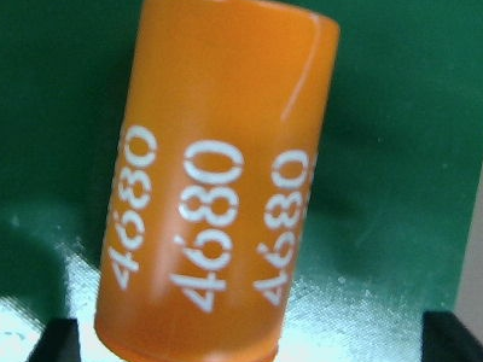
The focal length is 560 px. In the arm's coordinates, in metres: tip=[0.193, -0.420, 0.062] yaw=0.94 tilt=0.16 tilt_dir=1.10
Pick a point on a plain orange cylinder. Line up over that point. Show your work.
Plain orange cylinder: at (231, 77)
Where the gripper would land: (247, 331)
Error right in the picture ≈ -0.012 m
Error up in the picture ≈ 0.072 m
Picture right, in the arm's axes = (cos(yaw), sin(yaw)) = (cos(0.94), sin(0.94)) = (0.590, 0.808)
Picture up, in the arm's axes = (-sin(yaw), cos(yaw)) = (-0.808, 0.590)
Move = error right × picture right + error up × picture up = -0.012 × (0.590, 0.808) + 0.072 × (-0.808, 0.590) = (-0.065, 0.033) m
New position = tip + move = (0.193, -0.420) + (-0.065, 0.033) = (0.128, -0.387) m
Distance to move = √((-0.065)² + 0.033²) = 0.073 m
Lined up before moving (within 0.02 m)? 0.073 ≥ 0.02, so no
